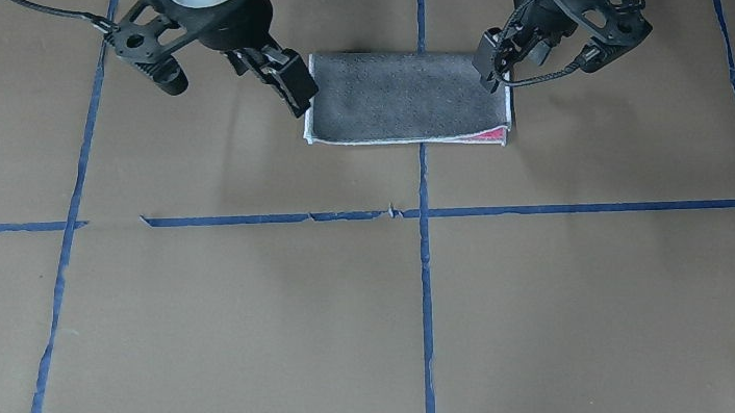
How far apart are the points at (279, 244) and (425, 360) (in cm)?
20.9
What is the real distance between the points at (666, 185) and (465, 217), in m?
0.244
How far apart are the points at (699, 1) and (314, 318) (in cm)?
63.8
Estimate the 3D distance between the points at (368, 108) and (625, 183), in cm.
32.4
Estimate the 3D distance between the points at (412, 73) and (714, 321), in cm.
45.5
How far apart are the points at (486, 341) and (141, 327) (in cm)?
37.2
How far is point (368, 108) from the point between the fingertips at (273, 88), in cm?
14.2
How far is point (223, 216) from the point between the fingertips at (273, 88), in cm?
16.9
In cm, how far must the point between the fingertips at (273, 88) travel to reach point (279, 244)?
17.9
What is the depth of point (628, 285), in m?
0.809
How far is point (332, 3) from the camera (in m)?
0.946
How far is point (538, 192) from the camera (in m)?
0.849
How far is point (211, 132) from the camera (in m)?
0.863
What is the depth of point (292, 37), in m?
0.925
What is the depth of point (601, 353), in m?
0.779
